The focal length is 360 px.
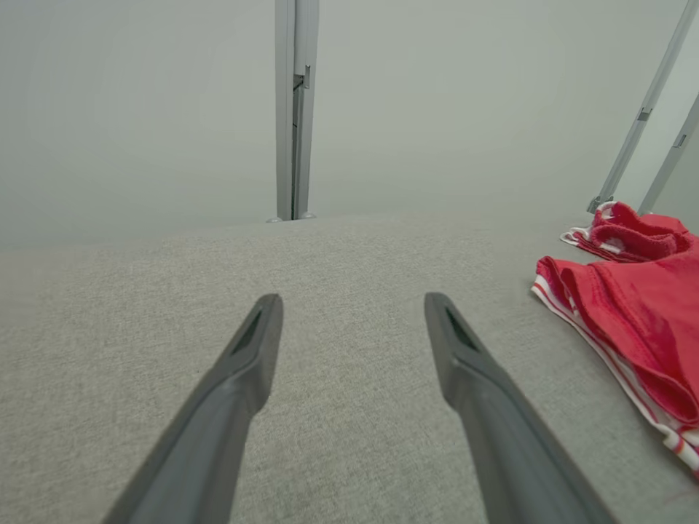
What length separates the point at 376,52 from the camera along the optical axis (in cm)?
64.2

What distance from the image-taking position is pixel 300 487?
0.490ft

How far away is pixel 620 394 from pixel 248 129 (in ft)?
1.983

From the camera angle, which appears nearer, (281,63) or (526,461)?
(526,461)

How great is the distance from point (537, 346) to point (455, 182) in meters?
0.676

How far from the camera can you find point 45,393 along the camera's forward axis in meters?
0.179

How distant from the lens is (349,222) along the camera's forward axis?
40.9 cm

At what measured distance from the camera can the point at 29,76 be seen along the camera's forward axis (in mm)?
458

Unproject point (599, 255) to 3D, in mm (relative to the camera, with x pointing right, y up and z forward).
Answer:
(280, 7, 385)

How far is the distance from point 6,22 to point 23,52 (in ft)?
0.114

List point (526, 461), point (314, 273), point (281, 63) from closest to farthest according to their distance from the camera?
point (526, 461) → point (314, 273) → point (281, 63)

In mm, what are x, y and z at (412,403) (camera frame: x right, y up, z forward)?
(34, -77, 190)

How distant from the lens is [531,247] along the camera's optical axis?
383 millimetres

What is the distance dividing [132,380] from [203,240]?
6.80 inches

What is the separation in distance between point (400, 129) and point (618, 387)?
0.629m

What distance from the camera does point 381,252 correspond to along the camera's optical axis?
1.116ft

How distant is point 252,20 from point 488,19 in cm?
45.4

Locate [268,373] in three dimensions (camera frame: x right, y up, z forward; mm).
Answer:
(-19, -26, 83)

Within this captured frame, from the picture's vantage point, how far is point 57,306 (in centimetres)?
24.0

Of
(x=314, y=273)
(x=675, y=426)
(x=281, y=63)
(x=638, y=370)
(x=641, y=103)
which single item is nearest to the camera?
(x=675, y=426)

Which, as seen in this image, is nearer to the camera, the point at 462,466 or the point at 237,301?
the point at 462,466

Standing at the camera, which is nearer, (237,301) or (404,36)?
(237,301)

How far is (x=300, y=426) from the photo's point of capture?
0.571ft
